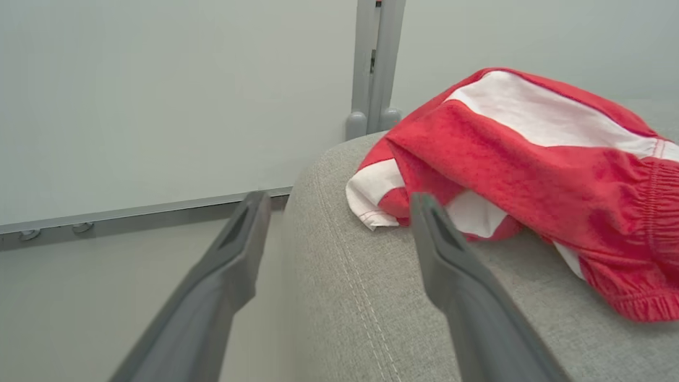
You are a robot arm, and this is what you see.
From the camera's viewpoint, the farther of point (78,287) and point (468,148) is point (78,287).
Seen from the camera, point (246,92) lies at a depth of 23in.
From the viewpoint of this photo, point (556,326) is 8in away.
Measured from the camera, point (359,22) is 22in away.
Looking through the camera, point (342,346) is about 10in away.
